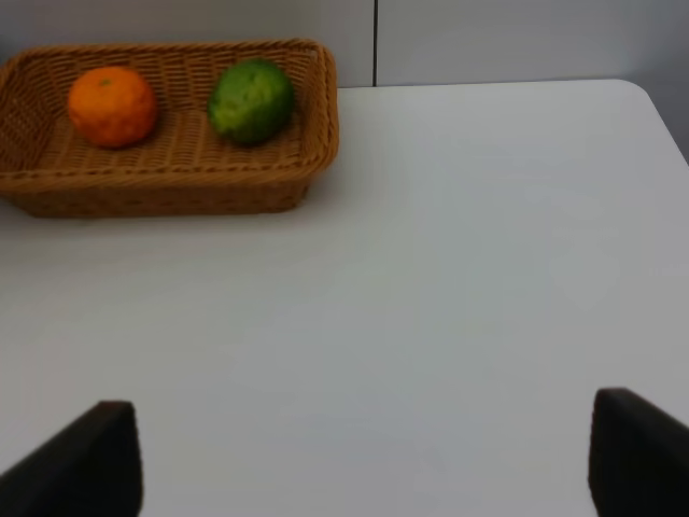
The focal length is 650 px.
**Question:** Is the tan basket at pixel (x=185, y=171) still farther away than 500 millimeters along the line the tool tip is pointing? Return a boolean.
**Answer:** False

**Question:** For alignment with the tan basket, would you move the gripper left or right?
**Answer:** Left.

